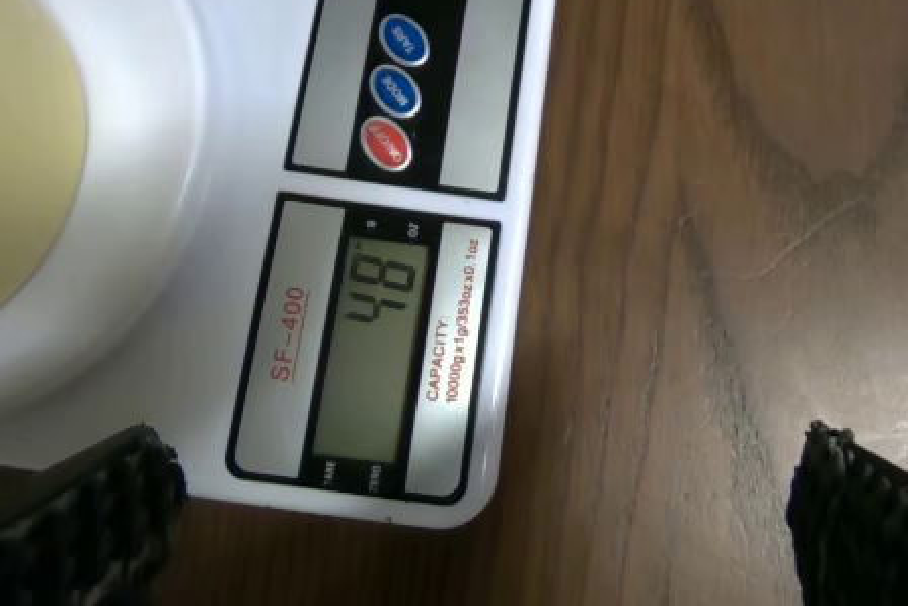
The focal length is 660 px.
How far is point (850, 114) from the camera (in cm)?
18.1
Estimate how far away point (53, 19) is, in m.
0.15
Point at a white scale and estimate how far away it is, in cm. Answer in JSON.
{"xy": [264, 309], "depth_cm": 15.8}
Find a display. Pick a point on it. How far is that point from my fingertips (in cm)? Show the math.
Where the fingertips would meet: pixel (485, 475), depth: about 9.5 cm
Display: pixel (380, 292), depth: about 16.0 cm
Forward = object depth - fingertip depth = 16.0 - 9.5 = 6.5 cm
Right of the fingertips: about -2.6 cm
Down from the fingertips: about -2.1 cm
Distance = sqrt(forward^2 + right^2 + down^2) = sqrt(6.5^2 + (-2.6)^2 + (-2.1)^2) = 7.3 cm
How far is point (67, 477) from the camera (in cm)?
7.6
